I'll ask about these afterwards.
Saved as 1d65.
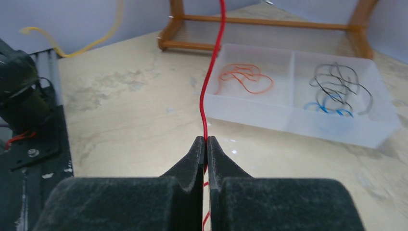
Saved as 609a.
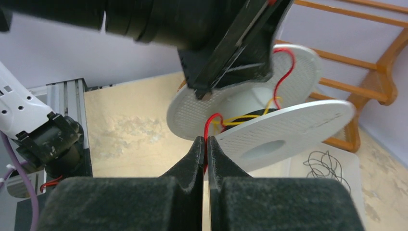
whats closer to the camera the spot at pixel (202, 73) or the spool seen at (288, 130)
spot at pixel (202, 73)

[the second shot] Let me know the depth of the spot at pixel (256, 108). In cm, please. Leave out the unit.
21.3

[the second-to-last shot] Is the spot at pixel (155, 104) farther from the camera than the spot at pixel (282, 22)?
no

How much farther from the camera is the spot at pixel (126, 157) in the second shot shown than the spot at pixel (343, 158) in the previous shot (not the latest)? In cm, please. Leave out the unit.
16.3

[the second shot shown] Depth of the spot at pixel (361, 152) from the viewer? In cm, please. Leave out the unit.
54.3

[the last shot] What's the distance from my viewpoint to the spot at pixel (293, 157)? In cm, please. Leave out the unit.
50.4

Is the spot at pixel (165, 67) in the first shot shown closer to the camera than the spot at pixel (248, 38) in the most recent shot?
no

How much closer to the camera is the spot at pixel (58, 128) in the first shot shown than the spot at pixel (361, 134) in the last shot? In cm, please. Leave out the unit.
21.4

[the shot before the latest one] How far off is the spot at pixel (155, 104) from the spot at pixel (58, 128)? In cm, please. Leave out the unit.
17.5

